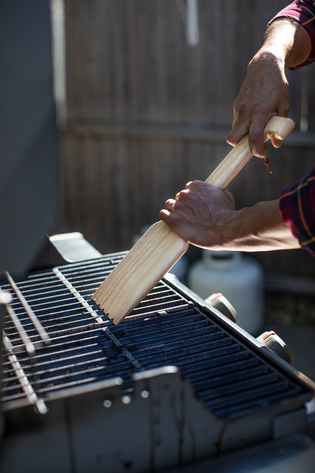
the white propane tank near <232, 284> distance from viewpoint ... 221.4 centimetres
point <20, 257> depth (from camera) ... 79.5 centimetres
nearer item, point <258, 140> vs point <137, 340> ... point <137, 340>
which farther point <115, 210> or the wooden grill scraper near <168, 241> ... point <115, 210>
